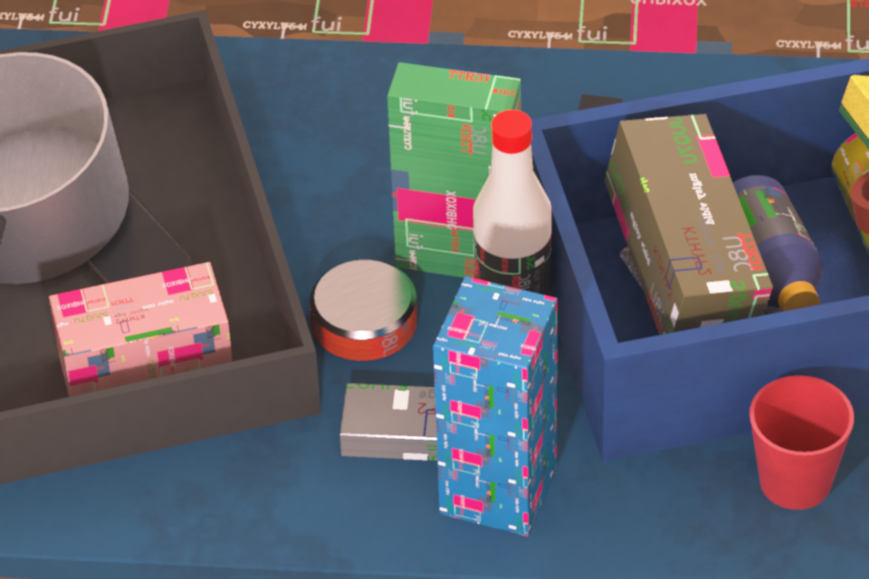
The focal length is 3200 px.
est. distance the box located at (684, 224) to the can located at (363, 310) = 0.9 ft
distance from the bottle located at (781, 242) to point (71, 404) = 1.8 ft
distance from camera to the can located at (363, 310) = 8.3 ft
